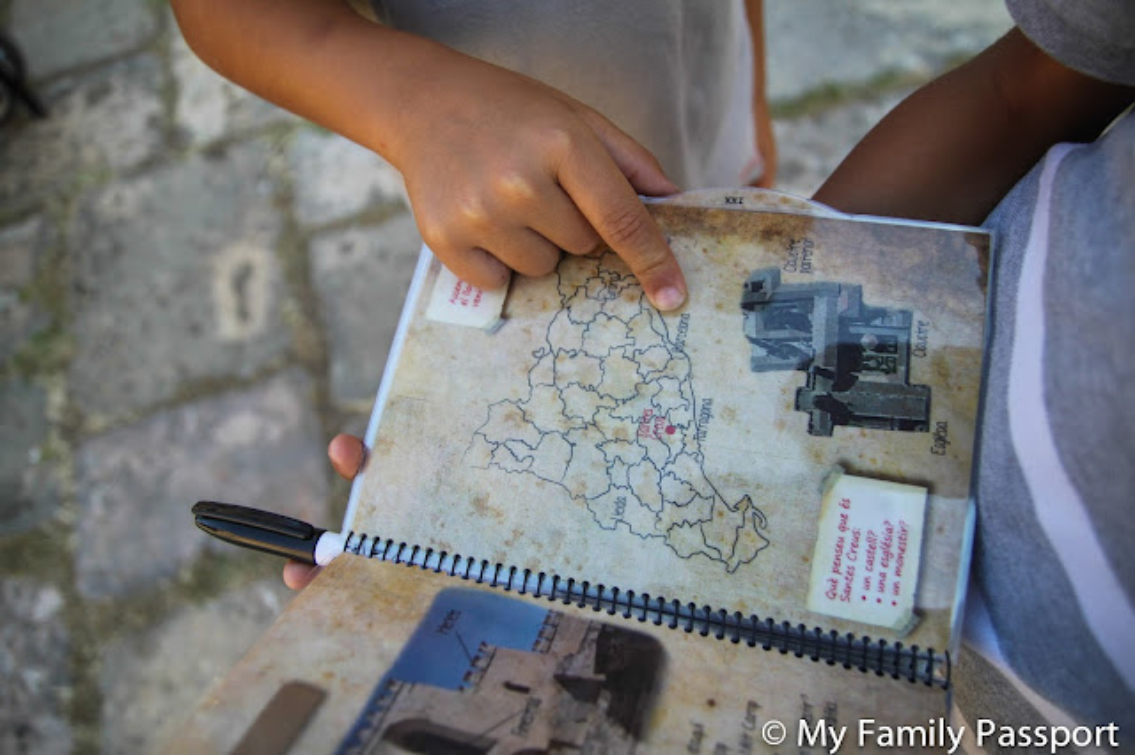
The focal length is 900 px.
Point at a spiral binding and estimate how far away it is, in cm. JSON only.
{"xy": [678, 612], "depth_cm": 29.2}
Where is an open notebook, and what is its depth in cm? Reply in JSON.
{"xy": [667, 482], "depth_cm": 30.7}
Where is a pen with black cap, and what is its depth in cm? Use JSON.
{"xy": [268, 532], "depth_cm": 31.5}
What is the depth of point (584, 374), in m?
0.323
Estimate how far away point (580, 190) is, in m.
0.309
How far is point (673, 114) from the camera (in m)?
0.432
